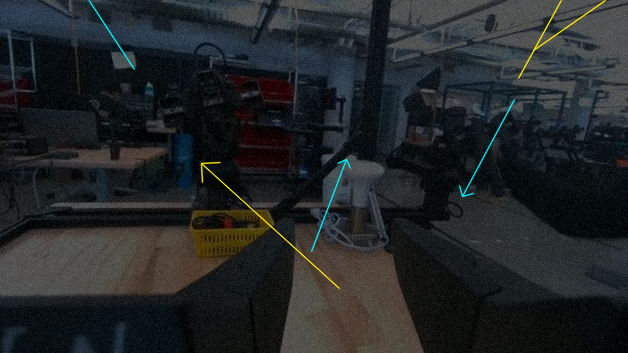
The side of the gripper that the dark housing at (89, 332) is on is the left.
